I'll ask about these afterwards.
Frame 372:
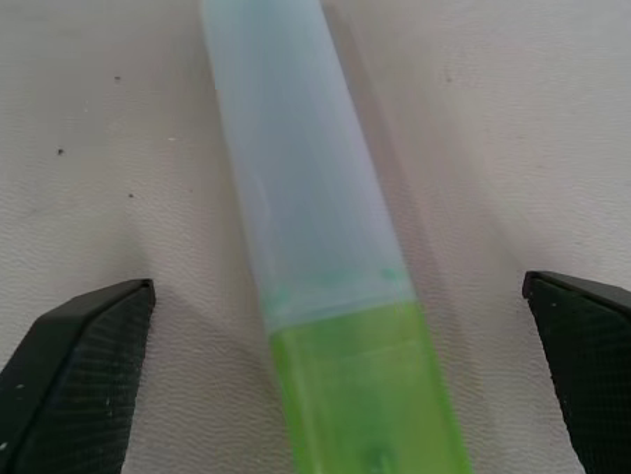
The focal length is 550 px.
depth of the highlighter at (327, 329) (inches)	3.3
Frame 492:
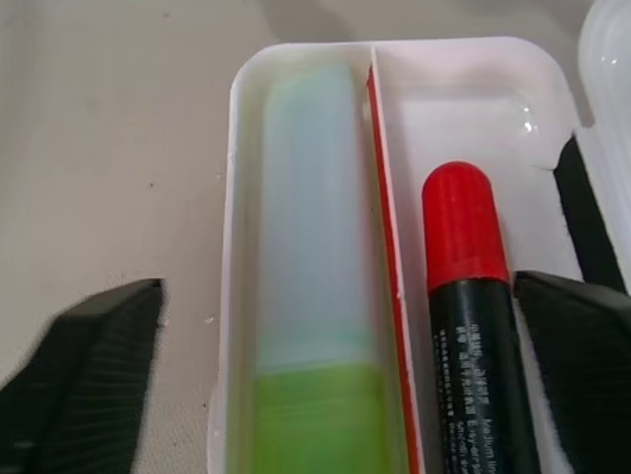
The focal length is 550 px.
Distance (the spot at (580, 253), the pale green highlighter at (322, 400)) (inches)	2.6
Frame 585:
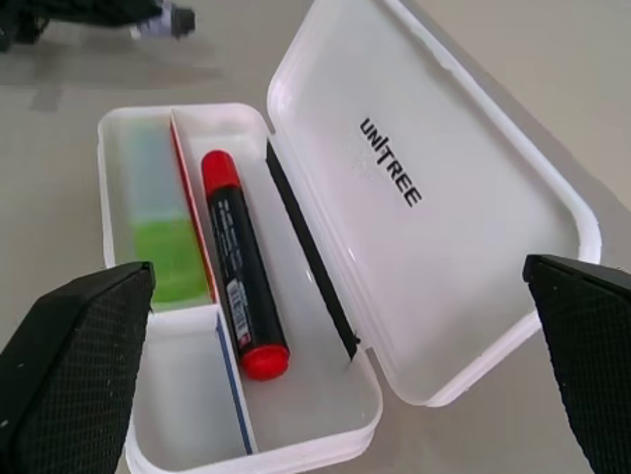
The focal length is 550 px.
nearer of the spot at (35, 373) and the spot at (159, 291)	spot at (35, 373)
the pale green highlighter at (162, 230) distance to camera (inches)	8.8
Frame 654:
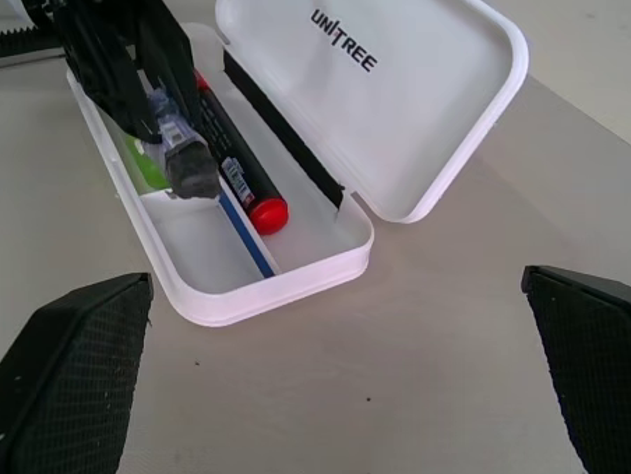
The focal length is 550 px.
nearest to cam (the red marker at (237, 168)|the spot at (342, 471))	spot at (342, 471)
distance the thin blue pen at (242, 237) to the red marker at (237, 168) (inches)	1.2
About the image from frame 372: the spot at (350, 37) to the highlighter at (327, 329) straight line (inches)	2.9
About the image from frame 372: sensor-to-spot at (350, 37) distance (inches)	5.0
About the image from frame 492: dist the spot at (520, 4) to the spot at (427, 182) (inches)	3.3
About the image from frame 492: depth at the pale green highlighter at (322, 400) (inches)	4.1
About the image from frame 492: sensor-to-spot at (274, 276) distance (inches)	4.6
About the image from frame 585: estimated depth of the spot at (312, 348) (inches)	8.3
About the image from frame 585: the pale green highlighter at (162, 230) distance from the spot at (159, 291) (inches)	1.2
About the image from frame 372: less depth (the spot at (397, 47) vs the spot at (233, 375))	spot at (233, 375)
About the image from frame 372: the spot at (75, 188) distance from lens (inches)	4.3
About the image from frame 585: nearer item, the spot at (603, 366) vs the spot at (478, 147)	spot at (603, 366)
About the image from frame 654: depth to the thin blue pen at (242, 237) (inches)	8.8
